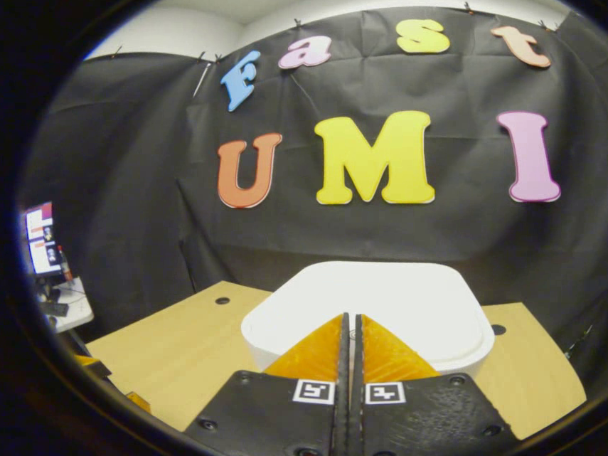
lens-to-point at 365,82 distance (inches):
22.6
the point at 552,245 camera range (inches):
13.7
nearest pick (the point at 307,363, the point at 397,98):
point at 307,363
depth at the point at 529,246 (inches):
15.6
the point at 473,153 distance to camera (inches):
17.8
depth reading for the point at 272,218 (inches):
30.4
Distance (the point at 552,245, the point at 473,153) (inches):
16.1
